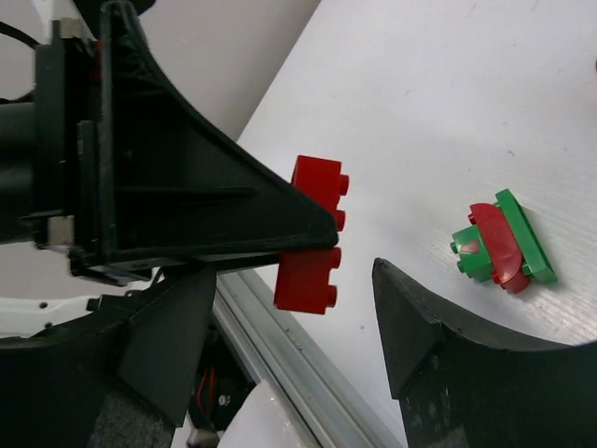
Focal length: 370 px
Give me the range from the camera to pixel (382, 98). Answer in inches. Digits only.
17
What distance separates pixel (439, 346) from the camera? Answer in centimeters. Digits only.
7
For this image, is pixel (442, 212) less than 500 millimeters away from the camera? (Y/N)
Y
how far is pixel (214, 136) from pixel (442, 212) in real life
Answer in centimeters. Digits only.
24
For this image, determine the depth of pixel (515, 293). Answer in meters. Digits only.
0.25
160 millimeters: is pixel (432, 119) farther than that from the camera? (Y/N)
Y
